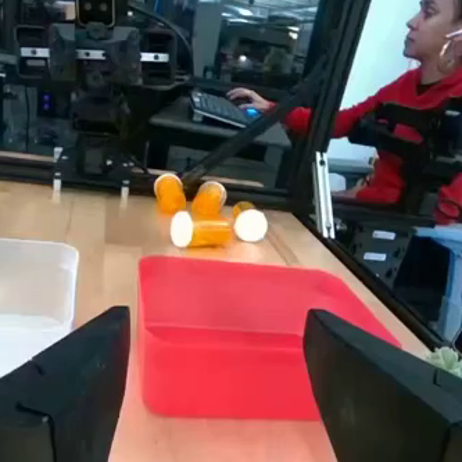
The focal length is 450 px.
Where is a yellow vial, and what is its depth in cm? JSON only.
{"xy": [204, 232], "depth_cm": 60.0}
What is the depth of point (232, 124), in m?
1.10
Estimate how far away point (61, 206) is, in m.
0.66
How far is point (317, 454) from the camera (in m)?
0.30
